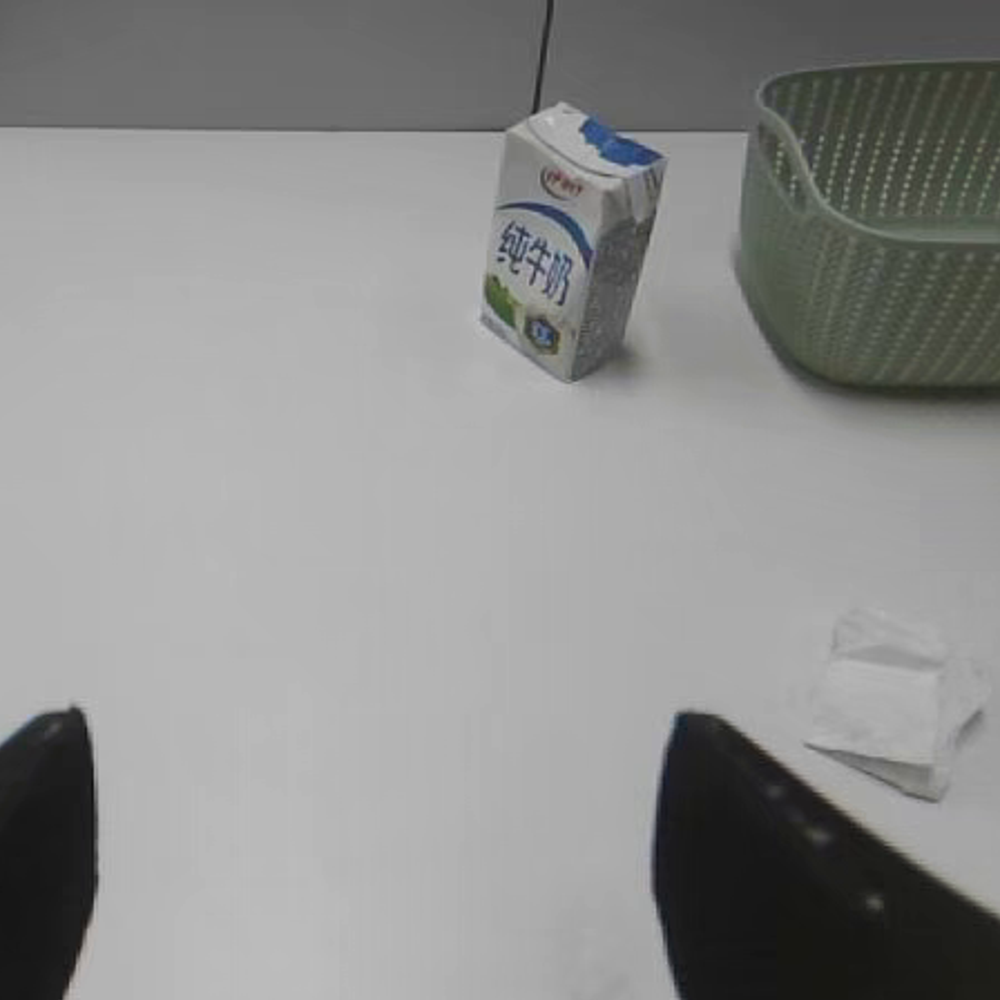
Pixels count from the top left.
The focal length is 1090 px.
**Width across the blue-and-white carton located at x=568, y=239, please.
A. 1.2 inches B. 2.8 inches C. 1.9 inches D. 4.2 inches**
B

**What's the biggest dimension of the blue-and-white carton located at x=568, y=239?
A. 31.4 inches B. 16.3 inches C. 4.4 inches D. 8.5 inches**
C

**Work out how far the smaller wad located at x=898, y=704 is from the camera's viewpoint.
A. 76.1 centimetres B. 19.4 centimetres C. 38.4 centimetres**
C

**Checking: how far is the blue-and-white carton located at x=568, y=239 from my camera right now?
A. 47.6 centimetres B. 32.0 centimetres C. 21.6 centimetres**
A

